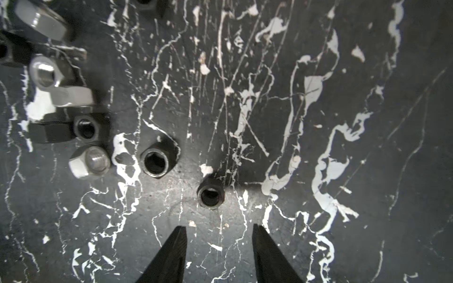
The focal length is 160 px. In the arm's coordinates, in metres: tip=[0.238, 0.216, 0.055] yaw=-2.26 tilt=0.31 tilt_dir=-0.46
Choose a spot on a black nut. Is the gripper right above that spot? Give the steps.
Black nut: pixel (211, 194)
Spot straight below the gripper: (223, 205)
Offset right in the image ≈ -0.011 m
Offset up in the image ≈ 0.005 m
Image right, in the arm's axes = (cos(yaw), sin(yaw)) = (cos(-2.26), sin(-2.26)) = (-0.636, -0.772)
Image up, in the arm's axes = (-sin(yaw), cos(yaw)) = (0.772, -0.636)
Move = offset right * image right + offset up * image up = -0.011 * (-0.636, -0.772) + 0.005 * (0.772, -0.636) = (0.011, 0.005) m
Target = tip + move = (0.238, 0.216) + (0.011, 0.005) = (0.249, 0.221) m
Length of the move = sqrt(0.011^2 + 0.005^2) = 0.012 m
Lined up (within 0.02 m)? 0.012 < 0.02, so yes
